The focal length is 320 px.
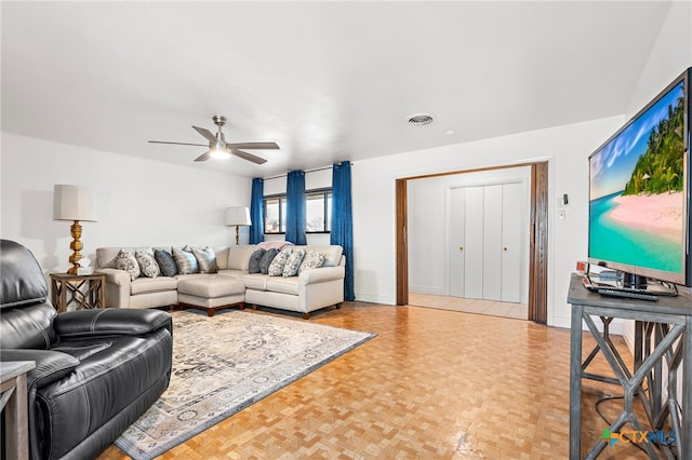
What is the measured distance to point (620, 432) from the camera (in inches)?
67.1

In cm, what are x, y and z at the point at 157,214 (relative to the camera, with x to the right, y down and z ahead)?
(-318, -26, 541)

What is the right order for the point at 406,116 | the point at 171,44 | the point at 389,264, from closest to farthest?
the point at 171,44, the point at 406,116, the point at 389,264

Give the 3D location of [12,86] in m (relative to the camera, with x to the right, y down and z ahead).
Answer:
(-2.80, -1.20, 2.70)

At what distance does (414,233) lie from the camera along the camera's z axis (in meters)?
6.14

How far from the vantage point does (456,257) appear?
5.78 meters

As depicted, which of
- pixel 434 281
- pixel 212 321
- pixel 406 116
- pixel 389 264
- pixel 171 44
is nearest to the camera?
pixel 171 44

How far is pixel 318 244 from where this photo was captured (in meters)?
5.99

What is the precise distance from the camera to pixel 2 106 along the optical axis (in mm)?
3137

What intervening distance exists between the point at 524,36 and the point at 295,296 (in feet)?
11.5

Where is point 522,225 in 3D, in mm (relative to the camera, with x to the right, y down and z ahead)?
(2827, -78, 5145)

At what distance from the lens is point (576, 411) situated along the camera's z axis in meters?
1.38

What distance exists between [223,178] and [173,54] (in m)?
4.38

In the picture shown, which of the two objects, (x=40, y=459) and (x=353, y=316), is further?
(x=353, y=316)

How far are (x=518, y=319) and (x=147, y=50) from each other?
4642mm

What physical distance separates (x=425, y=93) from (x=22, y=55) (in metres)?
2.99

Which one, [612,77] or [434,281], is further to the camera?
[434,281]

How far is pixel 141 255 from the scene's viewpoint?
182 inches

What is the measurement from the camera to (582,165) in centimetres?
357

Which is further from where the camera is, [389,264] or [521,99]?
[389,264]

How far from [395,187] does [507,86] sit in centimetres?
245

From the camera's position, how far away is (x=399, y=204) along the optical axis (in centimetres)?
503

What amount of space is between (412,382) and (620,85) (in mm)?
2964
